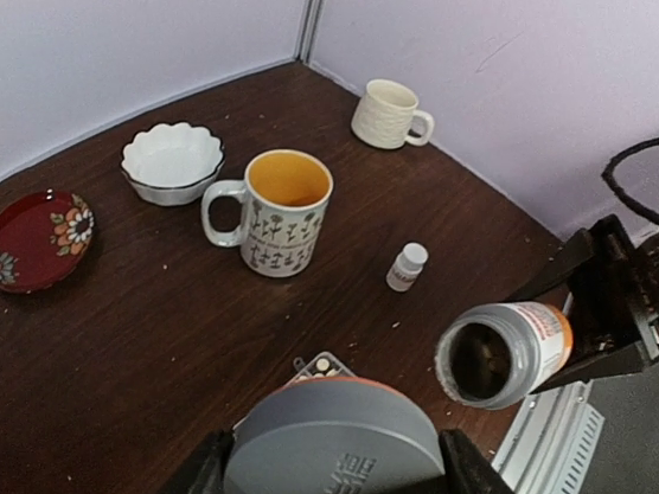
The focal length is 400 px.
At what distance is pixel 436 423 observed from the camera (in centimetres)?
38.2

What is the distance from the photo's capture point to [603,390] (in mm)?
444

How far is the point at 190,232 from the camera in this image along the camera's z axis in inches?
18.40

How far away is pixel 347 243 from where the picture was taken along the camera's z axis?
51.1 cm

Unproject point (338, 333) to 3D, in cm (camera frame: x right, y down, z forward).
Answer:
(1.0, 9.4, 42.7)

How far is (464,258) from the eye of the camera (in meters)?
0.542

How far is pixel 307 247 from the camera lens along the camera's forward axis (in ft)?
1.397

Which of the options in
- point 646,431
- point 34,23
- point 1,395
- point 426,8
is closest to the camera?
point 1,395

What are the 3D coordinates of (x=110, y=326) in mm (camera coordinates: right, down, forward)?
(-229, 83, 369)

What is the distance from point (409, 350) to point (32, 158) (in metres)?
0.603

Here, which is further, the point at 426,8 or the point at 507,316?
the point at 426,8

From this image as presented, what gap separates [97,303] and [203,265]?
130 millimetres

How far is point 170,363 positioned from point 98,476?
13.5 centimetres

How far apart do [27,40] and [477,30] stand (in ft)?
2.328

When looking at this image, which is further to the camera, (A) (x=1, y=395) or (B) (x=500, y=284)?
(B) (x=500, y=284)

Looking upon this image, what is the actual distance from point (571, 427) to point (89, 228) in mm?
641

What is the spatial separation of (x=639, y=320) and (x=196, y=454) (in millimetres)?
252

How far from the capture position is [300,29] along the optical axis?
2.653ft

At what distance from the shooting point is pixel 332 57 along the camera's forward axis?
836mm

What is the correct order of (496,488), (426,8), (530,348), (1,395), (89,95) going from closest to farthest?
1. (496,488)
2. (530,348)
3. (1,395)
4. (89,95)
5. (426,8)

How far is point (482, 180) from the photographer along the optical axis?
67.9 centimetres

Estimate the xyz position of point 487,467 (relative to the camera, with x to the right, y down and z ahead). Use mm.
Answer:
(33, 46, 71)

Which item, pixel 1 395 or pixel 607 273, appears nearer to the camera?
pixel 607 273
